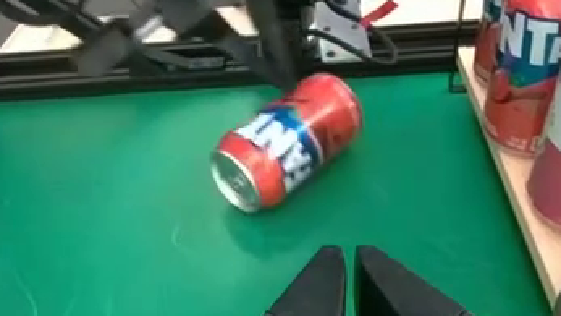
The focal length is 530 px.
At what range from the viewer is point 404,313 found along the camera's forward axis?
0.240ft

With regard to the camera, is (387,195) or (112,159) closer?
(387,195)

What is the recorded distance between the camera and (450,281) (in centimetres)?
34.4

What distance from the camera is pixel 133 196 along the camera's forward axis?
43.8cm

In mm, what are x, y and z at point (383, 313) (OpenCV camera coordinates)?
(16, 24, 80)

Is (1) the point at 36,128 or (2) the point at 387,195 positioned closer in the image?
(2) the point at 387,195

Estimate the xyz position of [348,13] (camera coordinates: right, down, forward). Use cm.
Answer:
(7.3, -15.3, 56.6)

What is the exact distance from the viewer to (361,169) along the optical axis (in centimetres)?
43.6

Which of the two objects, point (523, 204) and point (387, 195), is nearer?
point (523, 204)

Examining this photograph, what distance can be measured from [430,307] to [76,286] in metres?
0.348

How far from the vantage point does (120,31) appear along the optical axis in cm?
30.8

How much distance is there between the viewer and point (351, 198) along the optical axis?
0.411 metres

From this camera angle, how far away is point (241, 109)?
0.515 meters

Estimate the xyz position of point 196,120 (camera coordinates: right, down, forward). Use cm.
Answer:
(-7.9, -3.5, 50.8)

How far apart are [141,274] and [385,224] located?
180 mm

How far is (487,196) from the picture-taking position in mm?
397

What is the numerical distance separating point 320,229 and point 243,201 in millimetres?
62

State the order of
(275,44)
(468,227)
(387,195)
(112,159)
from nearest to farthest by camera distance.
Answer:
(275,44), (468,227), (387,195), (112,159)

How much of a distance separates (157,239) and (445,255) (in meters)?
0.212

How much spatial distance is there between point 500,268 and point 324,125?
0.527 feet

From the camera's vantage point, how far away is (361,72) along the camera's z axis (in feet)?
1.760

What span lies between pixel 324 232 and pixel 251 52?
14.3 centimetres

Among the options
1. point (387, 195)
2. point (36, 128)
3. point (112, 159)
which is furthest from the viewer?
point (36, 128)
